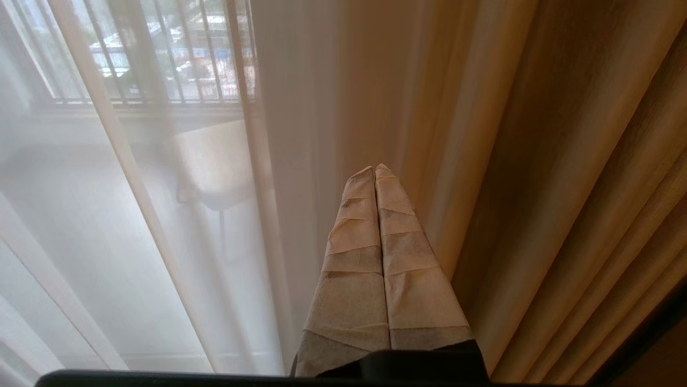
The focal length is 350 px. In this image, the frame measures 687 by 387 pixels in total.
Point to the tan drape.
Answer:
[536,162]

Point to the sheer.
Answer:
(107,242)

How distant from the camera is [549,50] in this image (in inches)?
15.86
